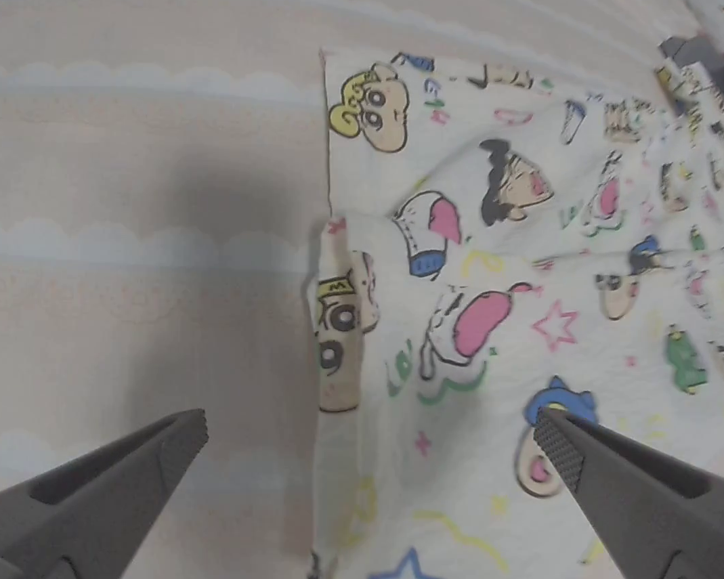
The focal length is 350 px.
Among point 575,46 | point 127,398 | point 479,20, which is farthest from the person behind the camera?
point 575,46

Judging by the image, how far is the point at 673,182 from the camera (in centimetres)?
22.0

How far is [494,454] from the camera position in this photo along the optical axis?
12.1 centimetres

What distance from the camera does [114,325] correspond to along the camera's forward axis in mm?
108

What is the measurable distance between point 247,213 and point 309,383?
6.7 cm

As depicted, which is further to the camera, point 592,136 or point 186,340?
point 592,136

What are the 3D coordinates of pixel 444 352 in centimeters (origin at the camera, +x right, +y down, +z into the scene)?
(3.1, 2.4, 13.3)

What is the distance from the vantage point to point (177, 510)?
10.4cm

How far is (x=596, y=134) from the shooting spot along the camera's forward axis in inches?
7.76

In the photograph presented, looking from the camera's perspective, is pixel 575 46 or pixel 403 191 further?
pixel 575 46

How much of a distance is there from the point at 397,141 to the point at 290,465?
0.140 metres

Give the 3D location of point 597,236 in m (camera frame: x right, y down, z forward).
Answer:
(0.135, -0.027, 0.176)

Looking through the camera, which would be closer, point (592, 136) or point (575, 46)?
point (592, 136)

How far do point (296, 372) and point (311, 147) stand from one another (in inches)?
3.57

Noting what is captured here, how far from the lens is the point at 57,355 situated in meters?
0.100

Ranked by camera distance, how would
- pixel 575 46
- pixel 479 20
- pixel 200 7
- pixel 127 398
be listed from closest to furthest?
pixel 127 398, pixel 200 7, pixel 479 20, pixel 575 46

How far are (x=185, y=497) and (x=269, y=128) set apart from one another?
0.475ft

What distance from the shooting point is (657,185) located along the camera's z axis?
21.0 cm

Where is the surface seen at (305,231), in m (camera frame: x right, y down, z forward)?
(-0.022, -0.022, 0.133)

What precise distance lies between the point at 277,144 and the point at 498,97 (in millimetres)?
133

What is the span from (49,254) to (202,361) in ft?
0.234

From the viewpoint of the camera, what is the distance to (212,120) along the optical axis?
5.10 inches

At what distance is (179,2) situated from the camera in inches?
5.24
